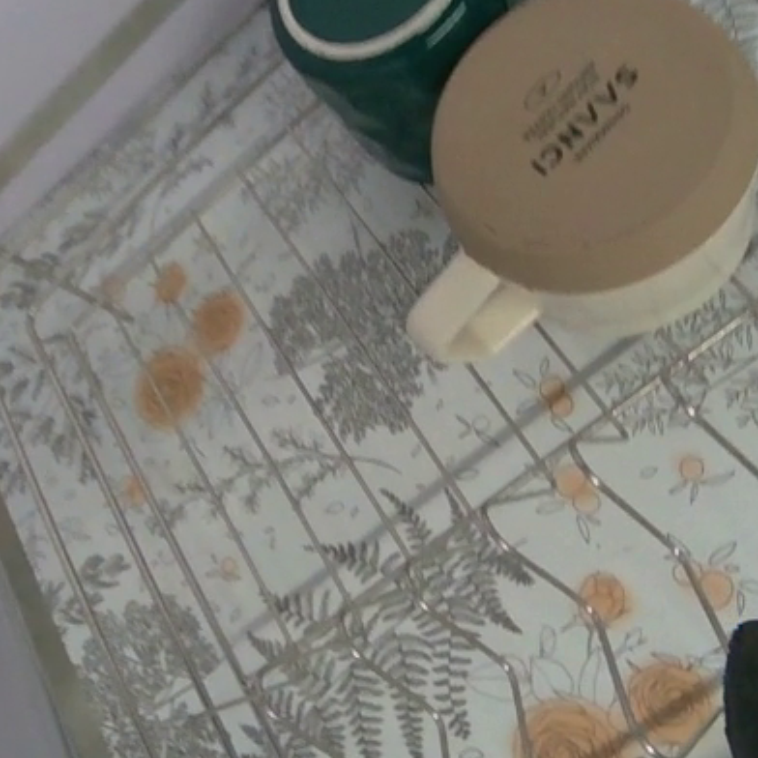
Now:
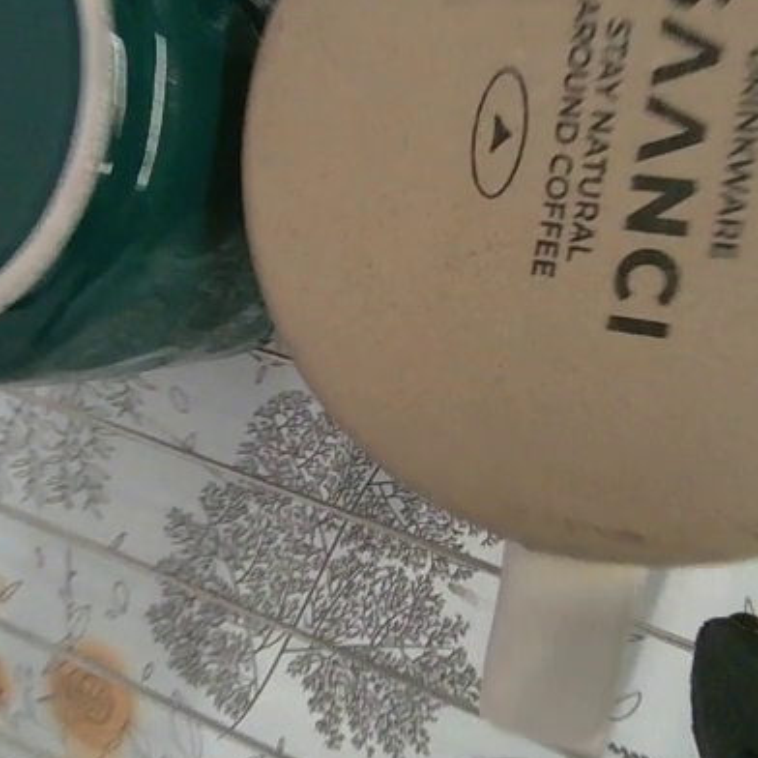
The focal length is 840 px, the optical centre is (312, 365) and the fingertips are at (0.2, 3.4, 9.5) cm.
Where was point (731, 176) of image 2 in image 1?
[595, 137]
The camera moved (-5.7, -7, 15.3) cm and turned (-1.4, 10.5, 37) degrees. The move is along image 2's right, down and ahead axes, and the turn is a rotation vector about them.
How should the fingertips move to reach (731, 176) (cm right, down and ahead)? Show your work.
In image 1: (595, 137)
Lens distortion: small
Corrected for the turn = (595, 137) rotated by (1.4, -10.5, -37) degrees = (250, 47)
Shift in x = 250 - 731 = -481 px
Pixels from centre = 250 - 312 = -62 px
Depth = (focal length · move right - pixels from centre · move ahead) / shift = (840 · (-5.7) - (-62) · 15.3) / (-481) = (-4788 - (-948.6)) / (-481) = -3839.4 / (-481) = 8.0 cm
Right of the camera = (x - centre x) · depth / focal length = (731 - 312) · 8.0 / 840 = 4.0 cm
Down from the camera = (y - centre y) · depth / focal length = (176 - 365) · 8.0 / 840 = -1.8 cm
Offset = (right, down, depth) - fingertips = (4.0, -1.8, 8.0) - (0.2, 3.4, 9.5) = (3.8, -5.2, -1.5) cm
Between the fingers? no
